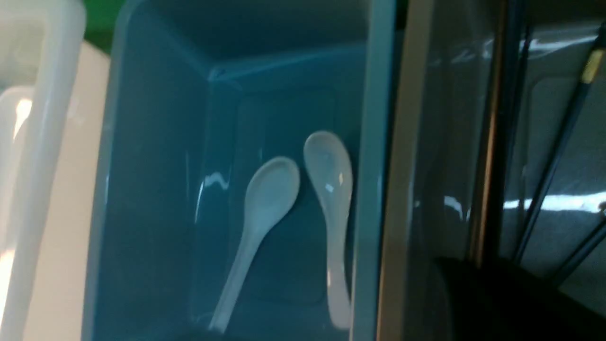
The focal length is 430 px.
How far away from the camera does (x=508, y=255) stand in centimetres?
28.1

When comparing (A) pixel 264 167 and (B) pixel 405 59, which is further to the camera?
(A) pixel 264 167

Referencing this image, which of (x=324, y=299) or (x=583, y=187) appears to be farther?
(x=324, y=299)

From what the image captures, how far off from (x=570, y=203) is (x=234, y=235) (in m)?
0.259

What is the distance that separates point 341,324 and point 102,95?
0.273 m

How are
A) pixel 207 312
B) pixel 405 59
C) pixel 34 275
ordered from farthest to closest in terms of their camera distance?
1. pixel 207 312
2. pixel 34 275
3. pixel 405 59

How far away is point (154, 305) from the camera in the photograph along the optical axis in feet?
1.207

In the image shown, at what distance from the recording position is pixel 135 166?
0.354m

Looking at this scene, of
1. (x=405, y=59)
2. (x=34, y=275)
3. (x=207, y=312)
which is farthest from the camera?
(x=207, y=312)

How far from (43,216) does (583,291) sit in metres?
0.356

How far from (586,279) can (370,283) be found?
0.135m

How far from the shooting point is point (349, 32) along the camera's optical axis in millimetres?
334

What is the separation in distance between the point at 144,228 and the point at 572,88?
1.090 ft

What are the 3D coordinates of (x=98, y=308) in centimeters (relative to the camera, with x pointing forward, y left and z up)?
(33.1, 16.4, -9.9)

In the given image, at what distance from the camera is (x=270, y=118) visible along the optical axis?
37.7cm

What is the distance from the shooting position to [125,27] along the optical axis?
34.1cm

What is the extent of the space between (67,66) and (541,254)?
0.345 metres

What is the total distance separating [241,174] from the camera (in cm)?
38.6

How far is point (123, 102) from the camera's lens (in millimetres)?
344

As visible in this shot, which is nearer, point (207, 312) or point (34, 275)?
point (34, 275)

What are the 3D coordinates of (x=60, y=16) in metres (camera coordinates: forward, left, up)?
(0.300, 0.175, 0.113)

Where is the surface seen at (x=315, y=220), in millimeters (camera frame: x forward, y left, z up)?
(347, -3, -34)

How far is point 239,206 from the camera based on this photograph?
15.11 inches
